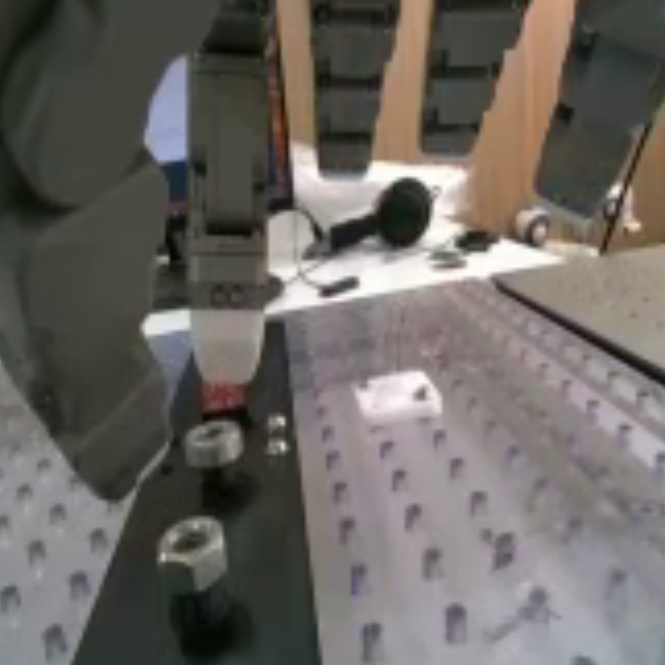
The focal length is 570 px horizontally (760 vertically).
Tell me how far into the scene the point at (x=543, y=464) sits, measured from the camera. 8.9 inches
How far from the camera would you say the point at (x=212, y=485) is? 9.0 inches
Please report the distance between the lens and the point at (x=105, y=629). 6.4 inches
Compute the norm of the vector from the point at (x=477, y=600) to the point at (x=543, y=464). 3.0 inches
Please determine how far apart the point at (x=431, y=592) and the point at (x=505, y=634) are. 1.0 inches
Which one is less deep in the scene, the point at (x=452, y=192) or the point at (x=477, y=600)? the point at (x=477, y=600)
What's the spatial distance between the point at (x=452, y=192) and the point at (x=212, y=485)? 42.7 inches
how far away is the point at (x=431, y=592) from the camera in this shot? 6.7 inches
